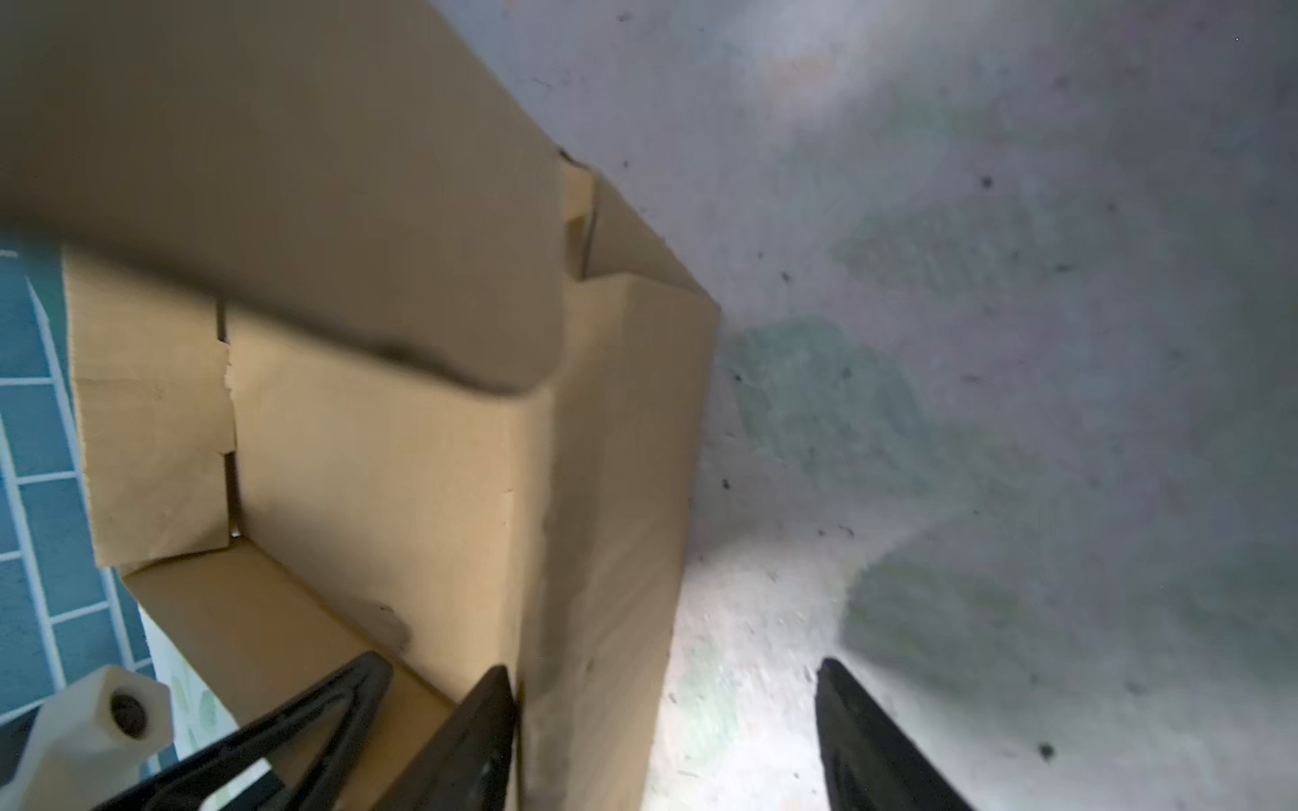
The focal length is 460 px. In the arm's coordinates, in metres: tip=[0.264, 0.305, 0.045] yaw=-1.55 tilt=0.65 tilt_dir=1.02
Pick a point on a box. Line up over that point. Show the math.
Box: pixel (430, 415)
Spot straight below the gripper: (719, 614)
Gap right in the picture ≈ -0.110 m
Gap up in the picture ≈ 0.043 m
Picture right, in the arm's axes = (cos(yaw), sin(yaw)) = (cos(-1.55), sin(-1.55)) = (0.021, -1.000)
Picture up, in the arm's axes = (-sin(yaw), cos(yaw)) = (1.000, 0.021)
Move = gap right × picture right + gap up × picture up = -0.110 × (0.021, -1.000) + 0.043 × (1.000, 0.021) = (0.041, 0.111) m
Target = tip + move = (0.264, 0.305) + (0.041, 0.111) = (0.305, 0.416) m
Length of the move = √(0.041² + 0.111²) = 0.118 m
Lined up before the move (within 0.02 m)? 0.118 ≥ 0.02, so no
